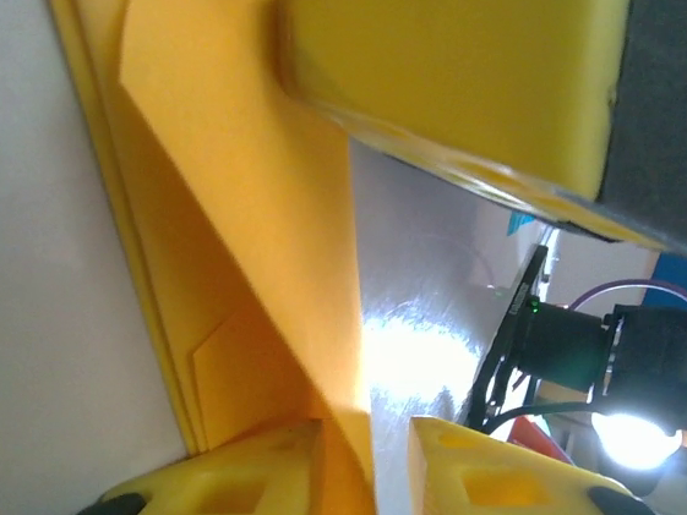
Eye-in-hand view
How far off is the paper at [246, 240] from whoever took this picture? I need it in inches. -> roughly 2.6 in
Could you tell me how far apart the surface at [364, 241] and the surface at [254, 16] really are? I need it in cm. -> roughly 6.2 cm
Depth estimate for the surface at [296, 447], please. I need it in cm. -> roughly 7.7 cm
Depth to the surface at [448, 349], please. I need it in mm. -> roughly 223 mm
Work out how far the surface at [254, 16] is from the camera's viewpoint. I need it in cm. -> roughly 6.0 cm
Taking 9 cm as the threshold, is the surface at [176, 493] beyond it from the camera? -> no
